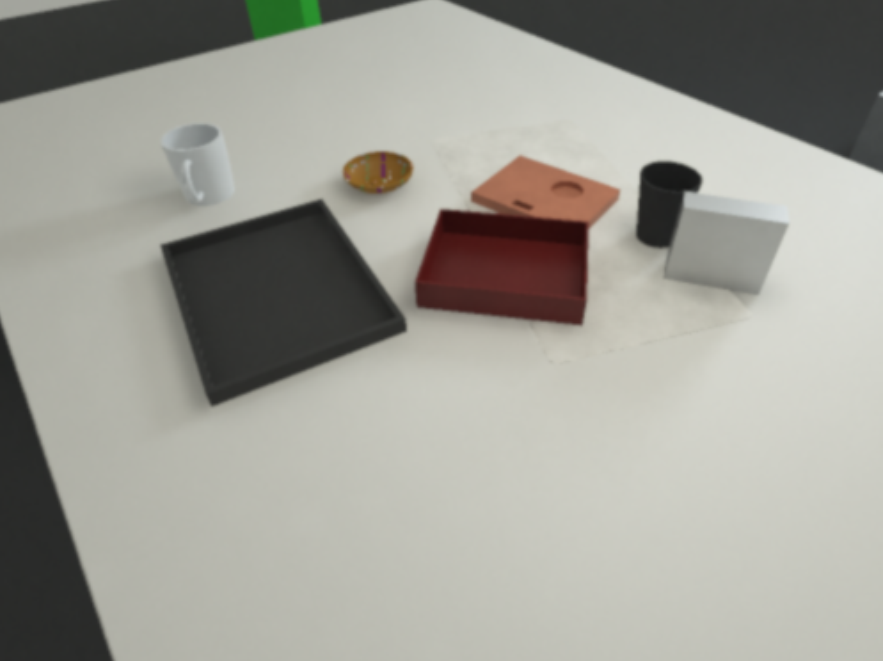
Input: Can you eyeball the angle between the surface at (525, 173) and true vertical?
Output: 90°
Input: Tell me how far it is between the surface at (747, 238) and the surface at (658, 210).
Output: 4.7 inches
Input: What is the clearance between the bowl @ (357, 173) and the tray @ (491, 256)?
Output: 4.4 inches
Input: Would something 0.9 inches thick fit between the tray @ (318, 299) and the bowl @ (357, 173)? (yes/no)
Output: yes
